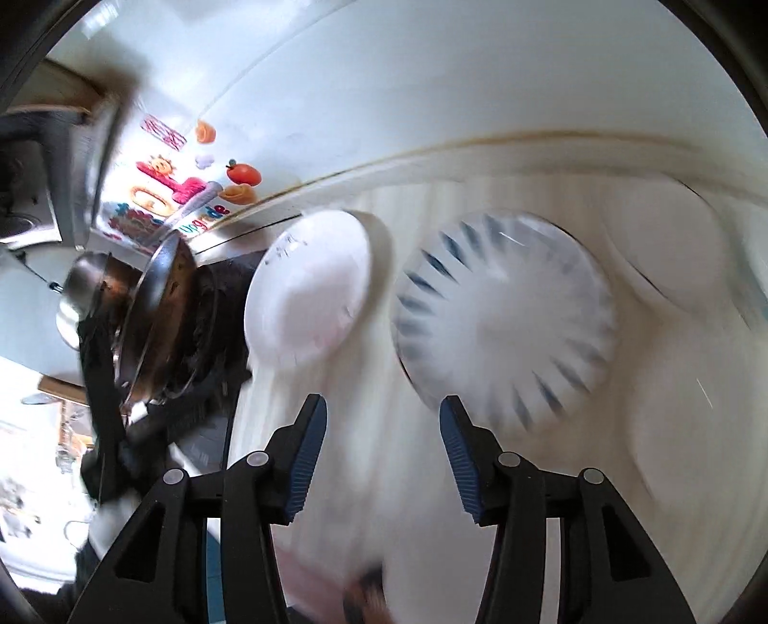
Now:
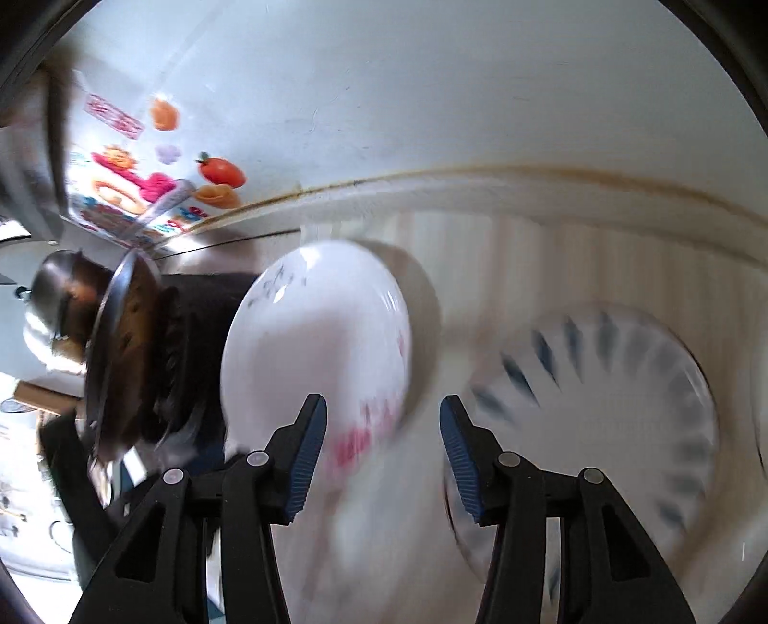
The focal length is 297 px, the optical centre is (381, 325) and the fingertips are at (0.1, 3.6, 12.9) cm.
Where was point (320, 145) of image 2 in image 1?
[316, 148]
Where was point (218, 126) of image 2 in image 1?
[245, 141]
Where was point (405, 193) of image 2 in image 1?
[371, 175]
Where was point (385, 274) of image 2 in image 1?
[360, 228]
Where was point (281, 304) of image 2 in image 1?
[288, 262]
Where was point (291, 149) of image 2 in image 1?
[295, 153]
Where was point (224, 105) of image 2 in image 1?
[251, 126]
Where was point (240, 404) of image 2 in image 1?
[260, 344]
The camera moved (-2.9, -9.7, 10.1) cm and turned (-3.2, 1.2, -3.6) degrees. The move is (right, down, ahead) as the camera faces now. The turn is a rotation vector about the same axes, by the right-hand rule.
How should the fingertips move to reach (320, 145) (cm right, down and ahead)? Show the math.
In image 1: (316, 148)
Lens distortion: too large to triangulate
Depth by eye ~ 19.2 cm
Right of the camera ~ -4.7 cm
Down from the camera ~ -13.8 cm
Offset = (right, down, depth) - fingertips = (-4.7, -13.8, 19.2) - (0.1, 3.6, 12.9) = (-4.8, -17.4, 6.3) cm
Would the fingertips close on that exact spot? no
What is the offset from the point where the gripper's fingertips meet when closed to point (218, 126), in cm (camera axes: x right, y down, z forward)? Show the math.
In image 1: (245, 141)
Lens distortion: too large to triangulate
Depth by eye ~ 17.2 cm
Right of the camera ~ -13.2 cm
Down from the camera ~ -16.2 cm
Offset = (right, down, depth) - fingertips = (-13.2, -16.2, 17.2) - (0.1, 3.6, 12.9) = (-13.3, -19.8, 4.3) cm
Would the fingertips close on that exact spot? no
